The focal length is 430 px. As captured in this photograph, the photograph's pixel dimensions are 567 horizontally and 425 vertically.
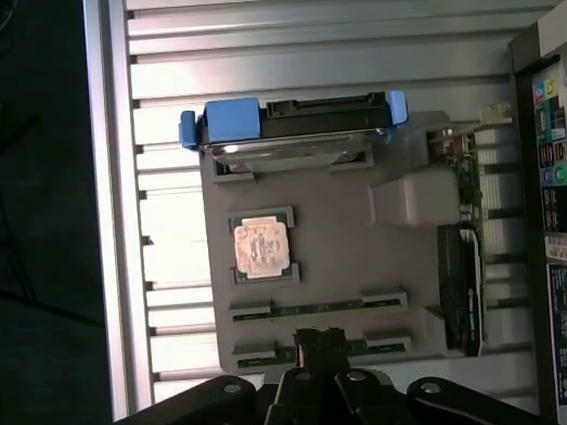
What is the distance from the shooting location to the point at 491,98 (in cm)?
36.9

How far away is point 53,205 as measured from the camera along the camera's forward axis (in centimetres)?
118.9

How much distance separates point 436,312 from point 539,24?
237 mm

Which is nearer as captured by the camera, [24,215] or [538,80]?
[538,80]

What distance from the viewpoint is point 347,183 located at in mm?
362

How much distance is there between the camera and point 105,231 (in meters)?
0.374

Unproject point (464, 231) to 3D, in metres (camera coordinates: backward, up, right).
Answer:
(-0.299, -0.013, 0.128)

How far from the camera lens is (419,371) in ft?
1.218

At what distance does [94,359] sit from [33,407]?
22.6 centimetres

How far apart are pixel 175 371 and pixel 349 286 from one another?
16.9 cm

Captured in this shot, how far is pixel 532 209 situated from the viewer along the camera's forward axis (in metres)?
0.354

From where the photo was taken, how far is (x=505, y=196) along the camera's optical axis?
0.369 metres

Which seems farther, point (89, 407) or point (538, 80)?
point (89, 407)

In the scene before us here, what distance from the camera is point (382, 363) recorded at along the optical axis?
37.3 cm

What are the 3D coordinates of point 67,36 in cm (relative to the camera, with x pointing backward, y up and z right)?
(-119.4, 49.6, -60.7)

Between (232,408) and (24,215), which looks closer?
(232,408)

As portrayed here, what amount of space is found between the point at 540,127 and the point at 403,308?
0.187 meters

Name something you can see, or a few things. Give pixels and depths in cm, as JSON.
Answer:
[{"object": "tall card", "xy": [468, 261], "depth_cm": 29.1}, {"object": "ram", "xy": [321, 311], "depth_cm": 34.8}, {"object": "upright hard drive", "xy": [295, 132], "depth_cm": 21.7}, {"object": "square silver processor", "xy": [263, 246], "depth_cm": 35.1}, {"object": "moulded grey tray", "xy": [327, 253], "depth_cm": 36.3}]
